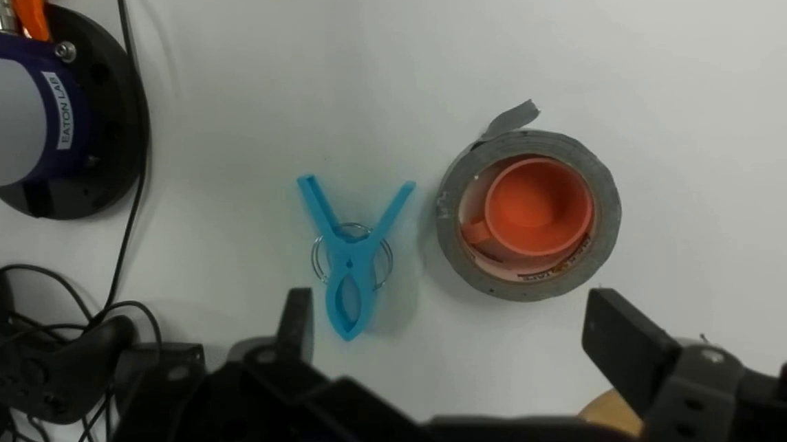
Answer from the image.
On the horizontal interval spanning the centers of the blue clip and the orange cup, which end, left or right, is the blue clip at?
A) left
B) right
A
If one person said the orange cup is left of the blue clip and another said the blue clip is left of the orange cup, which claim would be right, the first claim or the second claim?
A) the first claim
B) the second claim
B
